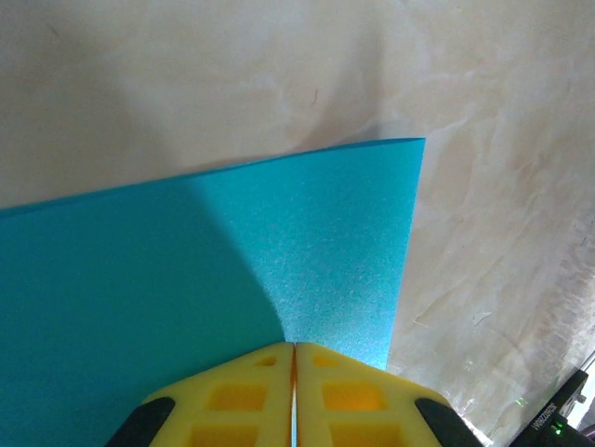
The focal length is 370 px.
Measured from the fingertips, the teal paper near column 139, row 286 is 4.8 centimeters away.
